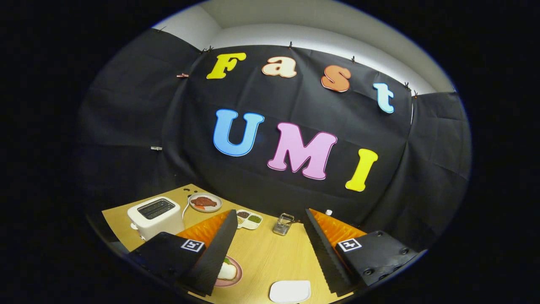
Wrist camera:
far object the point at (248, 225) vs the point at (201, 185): the point at (201, 185)
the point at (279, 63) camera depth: 72.0 centimeters
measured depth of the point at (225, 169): 83.8 centimeters
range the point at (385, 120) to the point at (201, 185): 135.9 centimeters
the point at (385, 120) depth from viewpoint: 63.1 centimeters
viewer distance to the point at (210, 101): 82.1 centimeters
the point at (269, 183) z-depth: 79.2 centimeters
